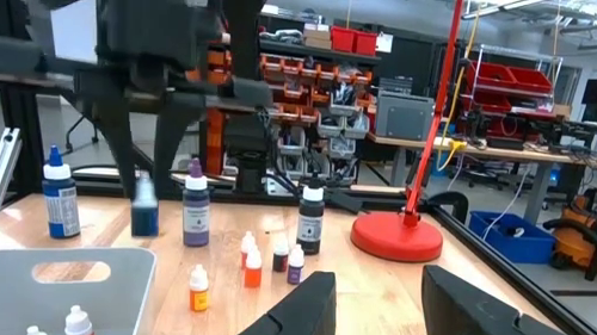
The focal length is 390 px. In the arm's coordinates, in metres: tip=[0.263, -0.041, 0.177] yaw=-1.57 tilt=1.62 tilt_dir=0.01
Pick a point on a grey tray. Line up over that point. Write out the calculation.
Grey tray: at (7, 302)
Going straight down, the gripper lands: below the image
Gap right in the image ≈ -0.275 m
Gap up in the image ≈ 0.182 m
Image right, in the arm's axes = (cos(yaw), sin(yaw)) = (cos(-1.57), sin(-1.57)) = (0.001, -1.000)
Image up, in the arm's axes = (-sin(yaw), cos(yaw)) = (1.000, 0.001)
Move = gap right × image right + gap up × image up = -0.275 × (0.001, -1.000) + 0.182 × (1.000, 0.001) = (0.182, 0.275) m
Goal = tip + move = (0.263, -0.041) + (0.182, 0.275) = (0.445, 0.234) m
Length of the move = √(0.182² + 0.275²) = 0.330 m
Lined up already (within 0.02 m)? 0.330 ≥ 0.02, so no
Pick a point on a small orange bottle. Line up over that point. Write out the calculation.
Small orange bottle: at (79, 329)
Going straight down, the gripper lands: below the image
Gap right in the image ≈ -0.199 m
Gap up in the image ≈ 0.155 m
Image right, in the arm's axes = (cos(yaw), sin(yaw)) = (cos(-1.57), sin(-1.57)) = (0.001, -1.000)
Image up, in the arm's axes = (-sin(yaw), cos(yaw)) = (1.000, 0.001)
Move = gap right × image right + gap up × image up = -0.199 × (0.001, -1.000) + 0.155 × (1.000, 0.001) = (0.155, 0.199) m
Goal = tip + move = (0.263, -0.041) + (0.155, 0.199) = (0.418, 0.158) m
Length of the move = √(0.155² + 0.199²) = 0.252 m
Lined up already (within 0.02 m)? 0.252 ≥ 0.02, so no
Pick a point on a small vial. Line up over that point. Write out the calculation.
Small vial: at (253, 265)
Going straight down, the gripper lands: below the image
Gap right in the image ≈ -0.097 m
Gap up in the image ≈ 0.307 m
Image right, in the arm's axes = (cos(yaw), sin(yaw)) = (cos(-1.57), sin(-1.57)) = (0.001, -1.000)
Image up, in the arm's axes = (-sin(yaw), cos(yaw)) = (1.000, 0.001)
Move = gap right × image right + gap up × image up = -0.097 × (0.001, -1.000) + 0.307 × (1.000, 0.001) = (0.307, 0.097) m
Goal = tip + move = (0.263, -0.041) + (0.307, 0.097) = (0.570, 0.056) m
Length of the move = √(0.307² + 0.097²) = 0.322 m
Lined up already (within 0.02 m)? 0.322 ≥ 0.02, so no
